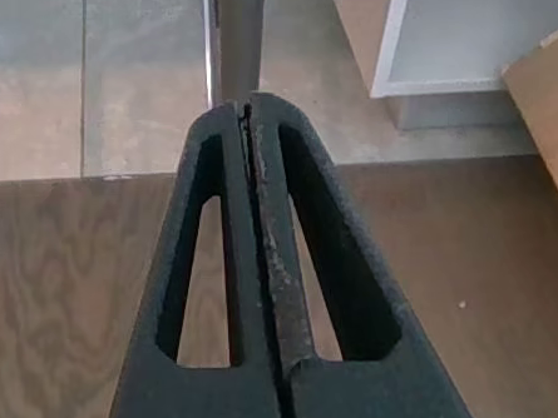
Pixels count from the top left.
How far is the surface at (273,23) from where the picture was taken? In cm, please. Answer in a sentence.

I'd estimate 122.7 cm.

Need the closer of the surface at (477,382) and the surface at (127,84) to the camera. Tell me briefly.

Looks like the surface at (477,382).

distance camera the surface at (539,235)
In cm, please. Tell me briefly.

Estimated at 98.6 cm.

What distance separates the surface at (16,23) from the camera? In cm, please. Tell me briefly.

Around 117.6 cm.

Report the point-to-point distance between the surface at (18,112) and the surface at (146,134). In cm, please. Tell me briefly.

Around 17.7 cm.

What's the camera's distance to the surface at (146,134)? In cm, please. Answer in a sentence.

It's about 104.1 cm away.

